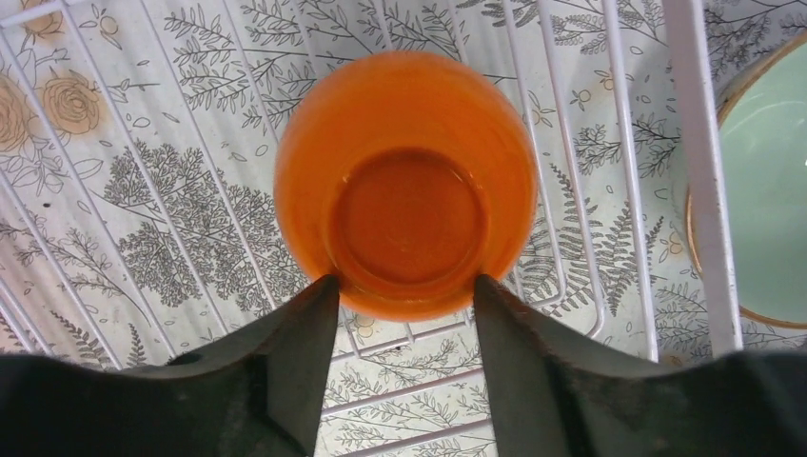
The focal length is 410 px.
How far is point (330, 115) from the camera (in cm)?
12.8
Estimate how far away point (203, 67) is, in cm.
19.4
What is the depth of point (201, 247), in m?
0.220
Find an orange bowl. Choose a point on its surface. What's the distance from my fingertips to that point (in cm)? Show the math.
Where the fingertips would meet: pixel (405, 284), depth ≈ 14.9 cm
Orange bowl: pixel (407, 180), depth ≈ 13.3 cm
Forward = object depth - fingertip depth = 13.3 - 14.9 = -1.6 cm
Right of the fingertips ≈ 0.1 cm
Down from the fingertips ≈ -3.5 cm
Straight-line distance = sqrt(forward^2 + right^2 + down^2) = sqrt((-1.6)^2 + 0.1^2 + (-3.5)^2) = 3.8 cm
